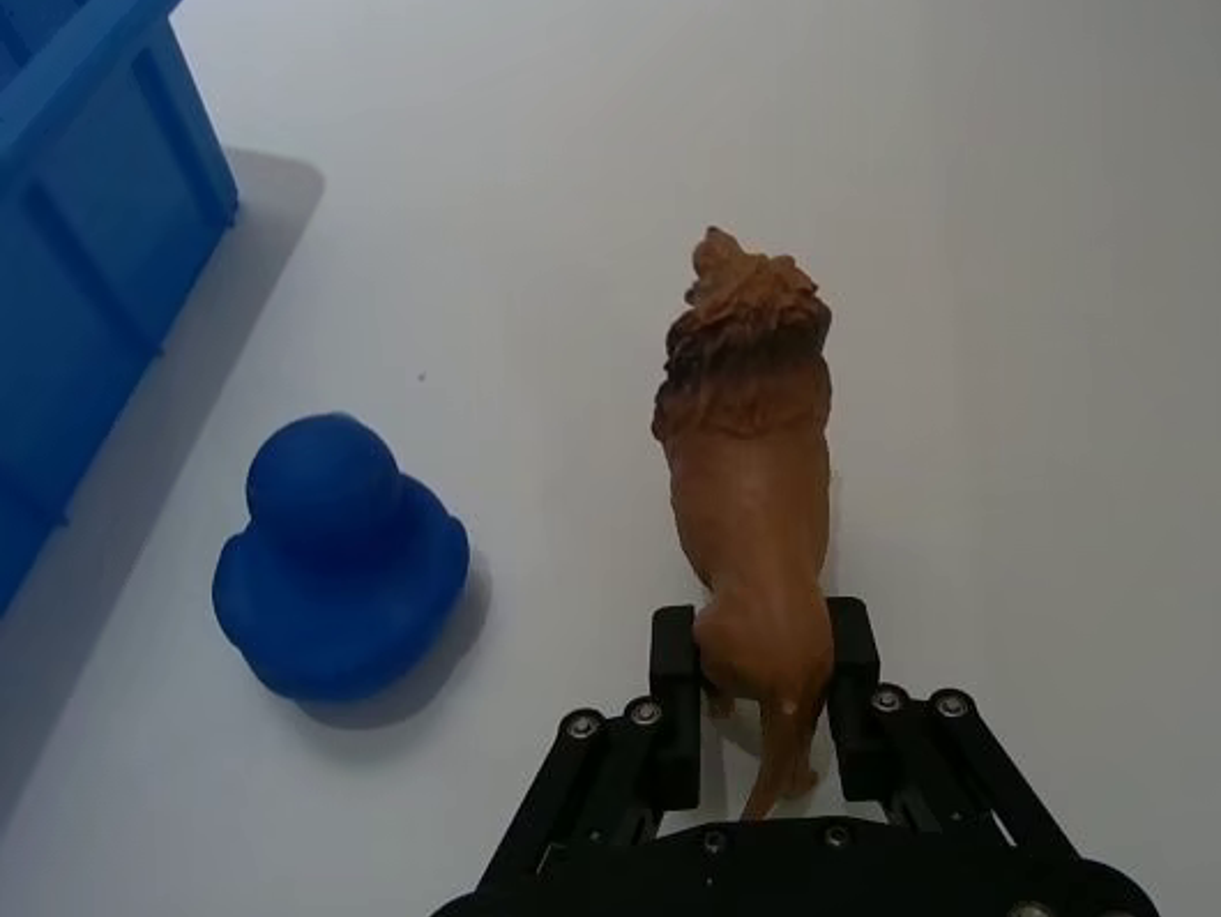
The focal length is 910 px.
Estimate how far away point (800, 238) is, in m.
0.276
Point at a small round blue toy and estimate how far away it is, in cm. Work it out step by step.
Position in the image: (342, 554)
Edges: (247, 483), (419, 660)
Size in pixels = √((419 - 247)² + (660 - 483)²) = 247 px
Actual size ≈ 4.6 cm
Depth = focal length × actual size / size in pixels = 910 × 4.6 / 247 = 16.9 cm
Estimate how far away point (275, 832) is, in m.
0.167
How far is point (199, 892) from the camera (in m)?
0.160
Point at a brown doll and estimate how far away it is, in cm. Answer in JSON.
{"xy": [749, 450], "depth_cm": 16.7}
